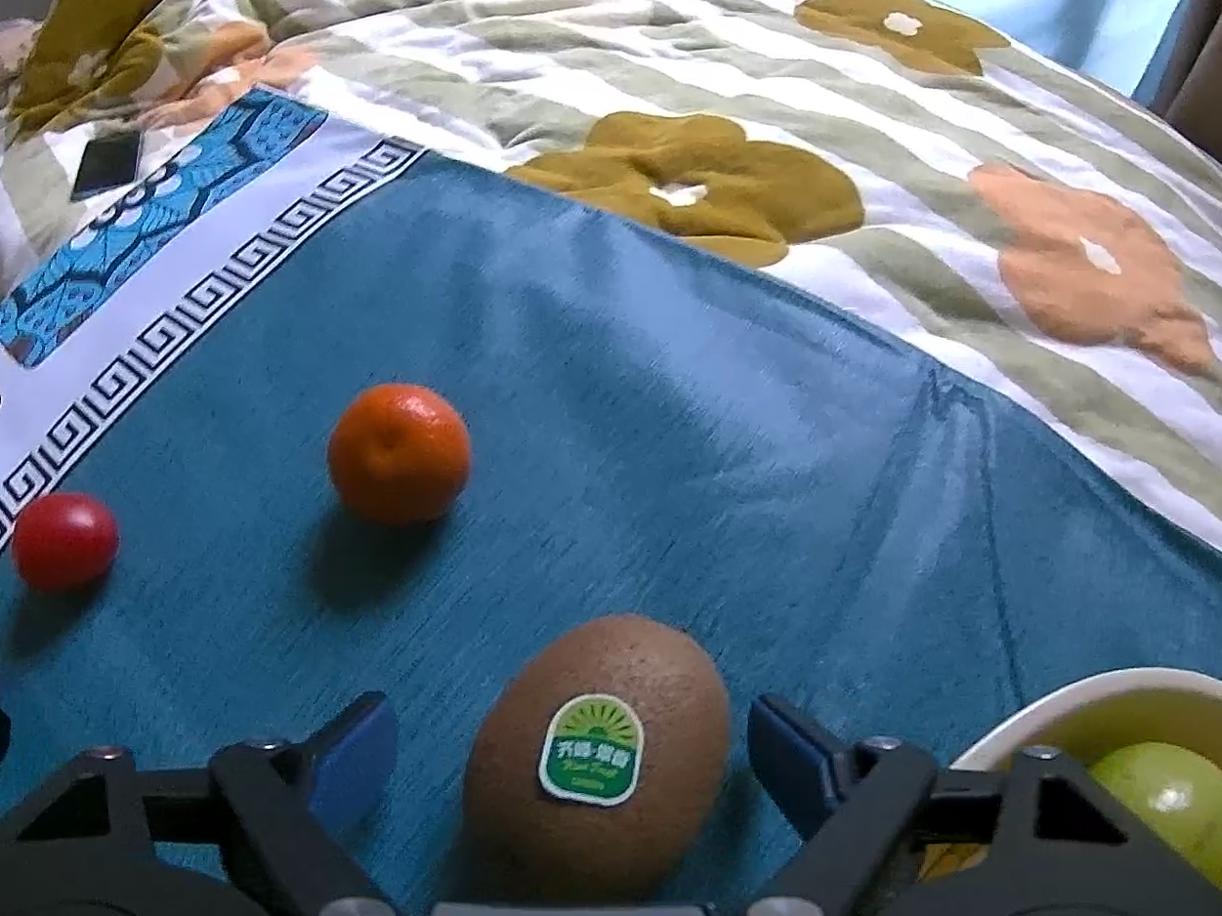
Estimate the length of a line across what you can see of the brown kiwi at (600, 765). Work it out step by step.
Actual size ≈ 4.8 cm
Endpoints: (484, 720), (710, 808)
Apparent size = √((710 − 484)² + (808 − 720)²) = 243 px
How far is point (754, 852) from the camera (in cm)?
14.9
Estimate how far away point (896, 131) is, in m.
0.588
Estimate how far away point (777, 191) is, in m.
0.541
